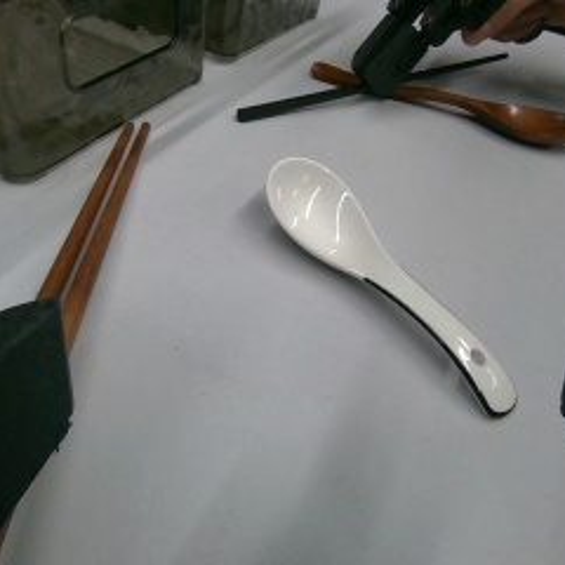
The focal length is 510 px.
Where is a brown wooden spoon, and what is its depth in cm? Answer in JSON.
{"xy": [540, 125], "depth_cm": 31.7}
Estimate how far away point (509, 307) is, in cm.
21.8
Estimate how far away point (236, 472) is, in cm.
15.2
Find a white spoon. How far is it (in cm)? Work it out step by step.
Location: (321, 217)
Opposite edges: (273, 166), (513, 406)
Apparent size = sqrt((513 - 273)^2 + (406 - 166)^2) = 339 px
True size: about 13.4 cm
Depth = focal length * true size / apparent size = 510 * 13.4 / 339 = 20.2 cm
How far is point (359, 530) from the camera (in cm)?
14.5
